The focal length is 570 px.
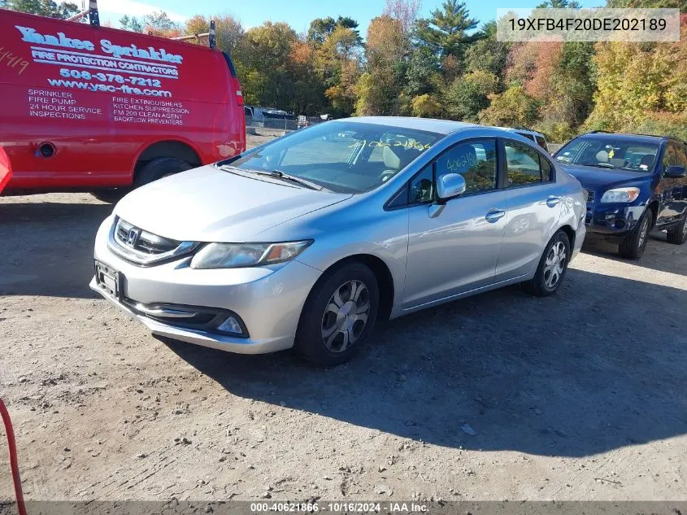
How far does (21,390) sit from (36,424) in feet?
1.21

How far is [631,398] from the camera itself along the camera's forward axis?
3.93m

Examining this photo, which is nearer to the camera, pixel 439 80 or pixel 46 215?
pixel 46 215

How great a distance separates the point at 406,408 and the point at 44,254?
13.8 feet

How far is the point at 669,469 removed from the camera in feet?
10.4

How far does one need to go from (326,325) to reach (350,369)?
41 centimetres

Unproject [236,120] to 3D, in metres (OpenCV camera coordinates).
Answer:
(-1.52, -1.94, 8.06)

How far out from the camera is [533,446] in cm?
321

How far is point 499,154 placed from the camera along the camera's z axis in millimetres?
5008

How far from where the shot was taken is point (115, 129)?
22.7ft

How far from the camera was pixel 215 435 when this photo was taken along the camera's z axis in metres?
3.00

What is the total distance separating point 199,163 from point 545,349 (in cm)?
531

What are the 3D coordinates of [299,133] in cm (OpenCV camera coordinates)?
(-39, -111, 512)

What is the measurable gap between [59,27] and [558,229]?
593 cm

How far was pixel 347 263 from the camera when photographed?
3656mm

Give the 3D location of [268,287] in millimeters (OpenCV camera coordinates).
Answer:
(-427, 172, 3252)

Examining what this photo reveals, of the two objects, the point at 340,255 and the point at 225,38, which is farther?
the point at 225,38

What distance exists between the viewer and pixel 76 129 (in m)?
6.62

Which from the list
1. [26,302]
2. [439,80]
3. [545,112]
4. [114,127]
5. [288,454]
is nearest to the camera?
[288,454]

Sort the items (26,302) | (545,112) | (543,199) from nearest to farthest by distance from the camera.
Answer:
(26,302) → (543,199) → (545,112)

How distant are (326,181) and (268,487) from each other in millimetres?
2220

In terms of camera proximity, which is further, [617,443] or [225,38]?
[225,38]

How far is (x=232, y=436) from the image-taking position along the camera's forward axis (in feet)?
9.84
